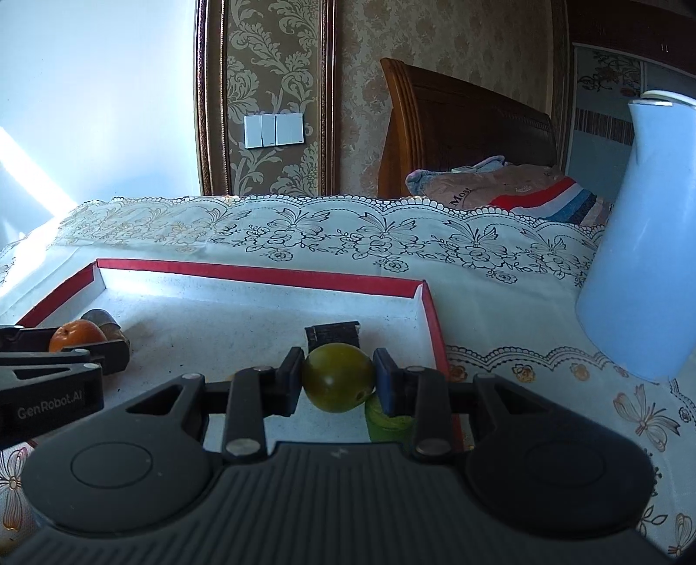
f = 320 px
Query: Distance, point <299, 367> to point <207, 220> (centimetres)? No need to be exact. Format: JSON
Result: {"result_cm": 39}
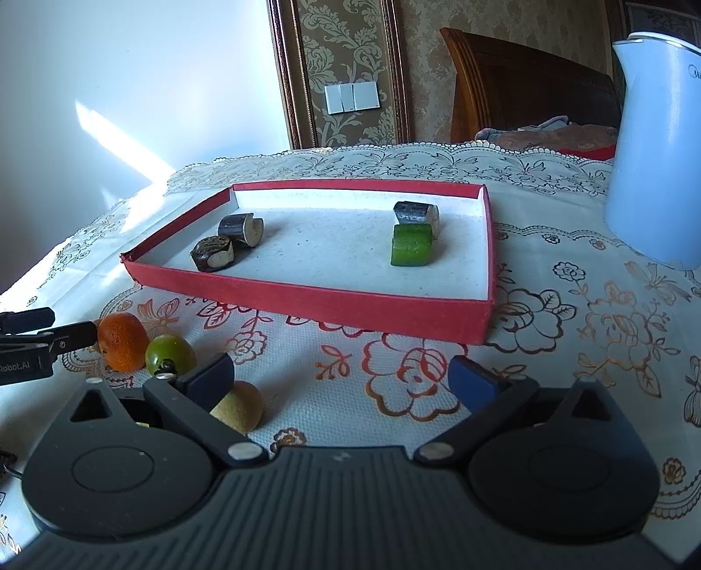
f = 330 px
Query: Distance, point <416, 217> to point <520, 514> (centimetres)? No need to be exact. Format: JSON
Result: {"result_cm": 24}
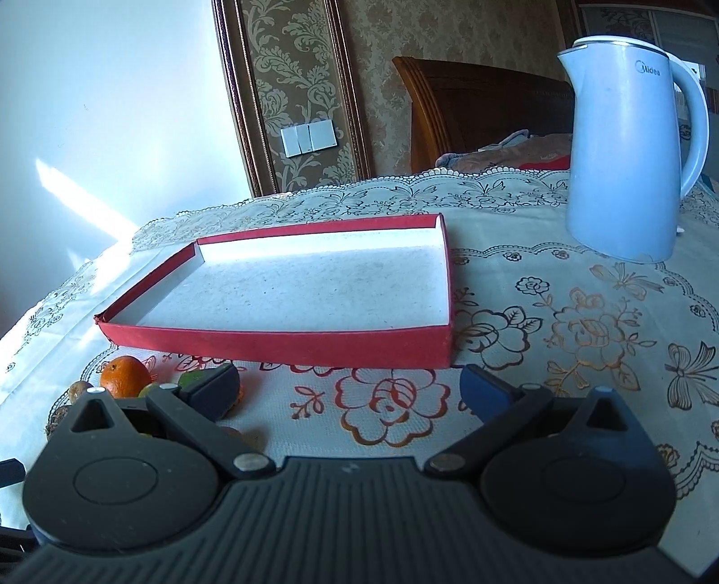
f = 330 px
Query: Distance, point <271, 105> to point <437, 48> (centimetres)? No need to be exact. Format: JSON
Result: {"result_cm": 82}
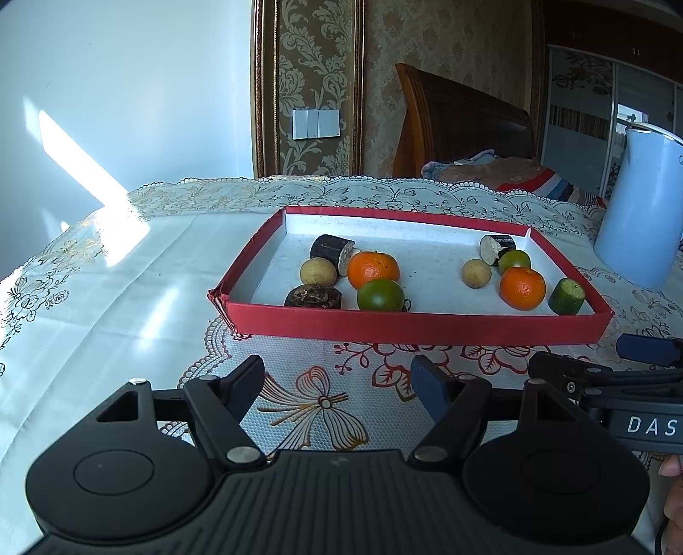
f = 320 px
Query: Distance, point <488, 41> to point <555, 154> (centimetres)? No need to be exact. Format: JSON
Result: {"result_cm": 194}
